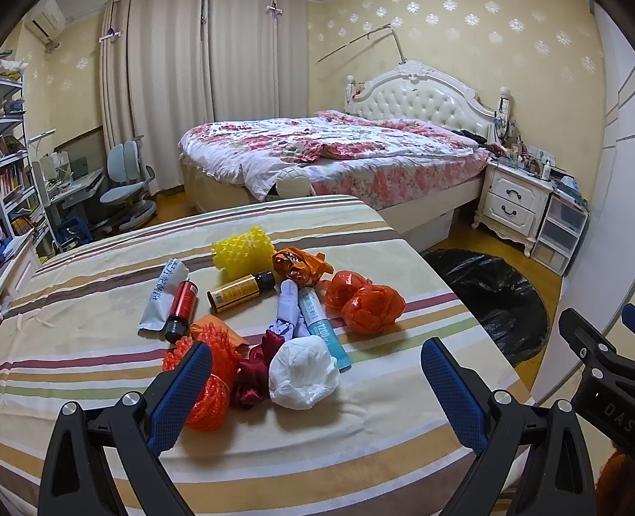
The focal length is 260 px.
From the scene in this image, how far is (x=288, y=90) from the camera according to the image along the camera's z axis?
274.3 cm

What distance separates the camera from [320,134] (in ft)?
3.974

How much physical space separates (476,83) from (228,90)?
2498 millimetres

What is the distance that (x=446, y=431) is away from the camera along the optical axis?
0.140 meters

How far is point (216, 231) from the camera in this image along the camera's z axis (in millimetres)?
393

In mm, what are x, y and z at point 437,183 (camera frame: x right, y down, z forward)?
(602, -381, 1167)

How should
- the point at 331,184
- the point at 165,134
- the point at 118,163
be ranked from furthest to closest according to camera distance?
the point at 165,134 → the point at 118,163 → the point at 331,184

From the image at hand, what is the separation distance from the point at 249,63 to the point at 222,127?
1299 mm

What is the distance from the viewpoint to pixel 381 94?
7.546 feet

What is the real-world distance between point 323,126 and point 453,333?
1839 millimetres

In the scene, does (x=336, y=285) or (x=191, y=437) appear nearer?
(x=191, y=437)

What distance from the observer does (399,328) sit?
0.227m

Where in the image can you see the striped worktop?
(80, 326)

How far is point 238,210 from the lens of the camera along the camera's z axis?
46.2 cm

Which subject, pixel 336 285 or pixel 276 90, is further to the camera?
pixel 276 90

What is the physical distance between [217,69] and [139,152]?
1.218 m

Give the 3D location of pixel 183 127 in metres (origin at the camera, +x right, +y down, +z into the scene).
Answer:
(-1.408, -1.406, 2.236)

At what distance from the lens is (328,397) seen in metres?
0.170
